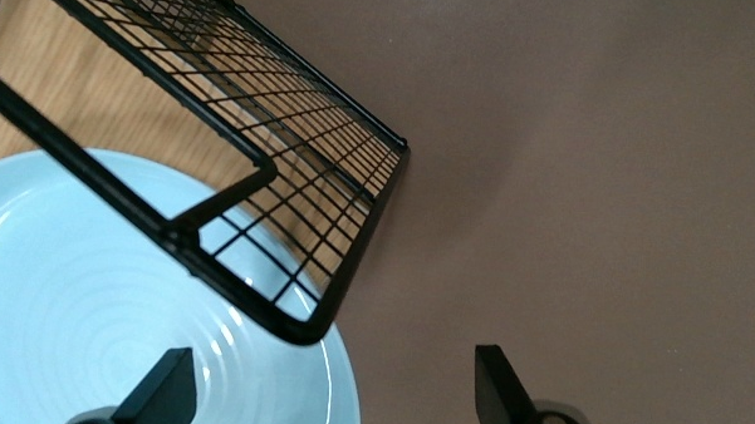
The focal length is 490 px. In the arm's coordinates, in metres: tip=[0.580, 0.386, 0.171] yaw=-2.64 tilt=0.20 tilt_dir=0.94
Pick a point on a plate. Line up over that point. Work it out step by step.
Plate: pixel (76, 302)
Spot straight below the gripper: (335, 355)
Error right in the picture ≈ -0.104 m
Error up in the picture ≈ 0.008 m
Picture right, in the arm's axes = (cos(yaw), sin(yaw)) = (cos(-2.64), sin(-2.64)) = (-0.877, -0.481)
Picture up, in the arm's axes = (-sin(yaw), cos(yaw)) = (0.481, -0.877)
Move = error right × picture right + error up × picture up = -0.104 × (-0.877, -0.481) + 0.008 × (0.481, -0.877) = (0.095, 0.043) m
Goal = tip + move = (0.580, 0.386) + (0.095, 0.043) = (0.675, 0.429) m
Length of the move = √(0.095² + 0.043²) = 0.104 m
Lined up already (within 0.02 m)? 0.104 ≥ 0.02, so no
